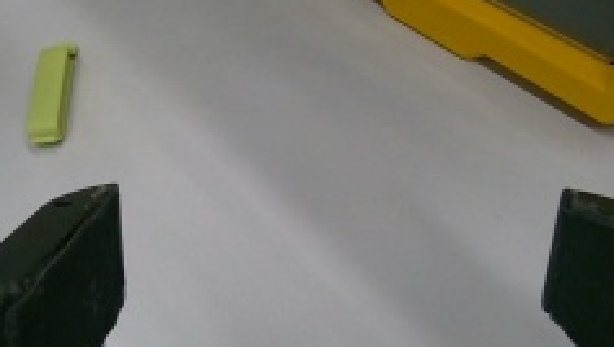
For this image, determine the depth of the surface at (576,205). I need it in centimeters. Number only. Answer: 9.3
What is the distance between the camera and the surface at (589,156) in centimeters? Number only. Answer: 23.0
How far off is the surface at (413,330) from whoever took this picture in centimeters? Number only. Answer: 18.5
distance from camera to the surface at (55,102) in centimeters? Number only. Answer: 24.2
